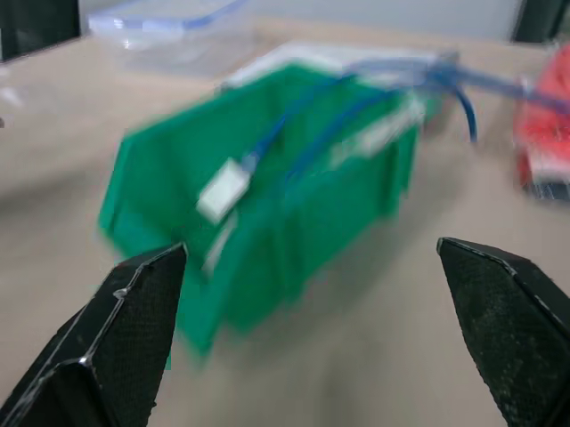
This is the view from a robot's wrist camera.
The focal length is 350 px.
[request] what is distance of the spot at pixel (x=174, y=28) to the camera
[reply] 37.0 cm or so.
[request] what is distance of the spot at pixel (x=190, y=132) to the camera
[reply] 21.2 cm or so.
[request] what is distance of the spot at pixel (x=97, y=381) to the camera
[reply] 5.6 cm or so.
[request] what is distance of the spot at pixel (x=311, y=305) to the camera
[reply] 17.5 cm or so.
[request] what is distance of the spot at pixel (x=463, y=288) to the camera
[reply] 8.7 cm or so.
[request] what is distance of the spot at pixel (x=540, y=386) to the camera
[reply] 6.2 cm or so.
